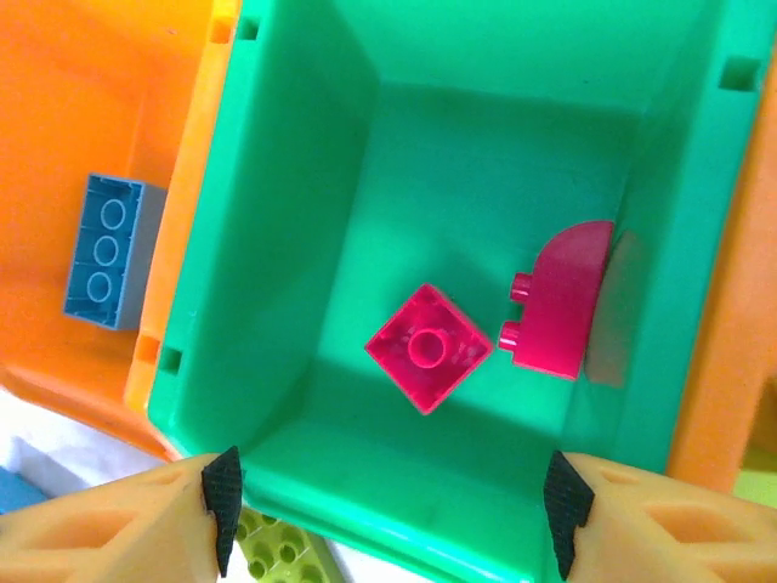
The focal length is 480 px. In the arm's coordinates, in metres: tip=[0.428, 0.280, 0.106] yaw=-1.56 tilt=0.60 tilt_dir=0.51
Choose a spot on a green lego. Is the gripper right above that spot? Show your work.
Green lego: at (282, 553)
Spot straight below the gripper: (465, 407)
Gap right in the picture: about -0.073 m
Gap up in the picture: about -0.060 m
Picture right, in the arm's axes = (cos(yaw), sin(yaw)) = (cos(-1.56), sin(-1.56)) = (0.011, -1.000)
Picture up, in the arm's axes = (-sin(yaw), cos(yaw)) = (1.000, 0.011)
Move = gap right * picture right + gap up * picture up = -0.073 * (0.011, -1.000) + (-0.060) * (1.000, 0.011) = (-0.061, 0.072) m
Goal = tip + move = (0.428, 0.280) + (-0.061, 0.072) = (0.367, 0.352) m
Length of the move = sqrt((-0.061)^2 + 0.072^2) = 0.094 m
Lined up (within 0.02 m)? 0.094 >= 0.02, so no
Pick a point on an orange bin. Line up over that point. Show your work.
Orange bin: at (112, 84)
Spot straight below the gripper: (465, 407)
Gap right in the picture: about -0.151 m
Gap up in the picture: about 0.140 m
Picture right, in the arm's axes = (cos(yaw), sin(yaw)) = (cos(-1.56), sin(-1.56)) = (0.011, -1.000)
Picture up, in the arm's axes = (-sin(yaw), cos(yaw)) = (1.000, 0.011)
Move = gap right * picture right + gap up * picture up = -0.151 * (0.011, -1.000) + 0.140 * (1.000, 0.011) = (0.138, 0.153) m
Goal = tip + move = (0.428, 0.280) + (0.138, 0.153) = (0.566, 0.433) m
Length of the move = sqrt(0.138^2 + 0.153^2) = 0.206 m
Lined up before the move (within 0.02 m)? 0.206 >= 0.02, so no
